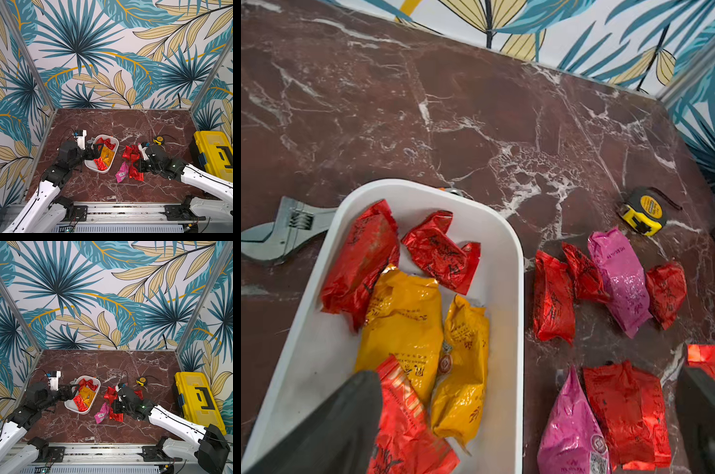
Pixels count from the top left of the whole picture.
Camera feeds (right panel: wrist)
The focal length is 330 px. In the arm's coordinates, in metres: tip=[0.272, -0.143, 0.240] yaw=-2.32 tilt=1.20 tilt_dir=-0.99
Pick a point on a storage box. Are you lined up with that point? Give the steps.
Storage box: at (519, 290)
Going straight down, the gripper lands at: (372, 434)
Offset right in the image ≈ 0.084 m
Offset up in the image ≈ 0.100 m
Image right, in the arm's axes = (cos(yaw), sin(yaw)) = (cos(-2.32), sin(-2.32)) = (-0.681, -0.732)
Image up, in the arm's axes = (-sin(yaw), cos(yaw)) = (0.732, -0.681)
Move = offset right × image right + offset up × image up = 0.084 × (-0.681, -0.732) + 0.100 × (0.732, -0.681) = (0.016, -0.130) m
Target = tip + move = (0.272, -0.143) + (0.016, -0.130) = (0.288, -0.273) m
Length of the move = √(0.016² + (-0.130)²) = 0.131 m
Lined up (within 0.02 m)? 0.131 ≥ 0.02, so no
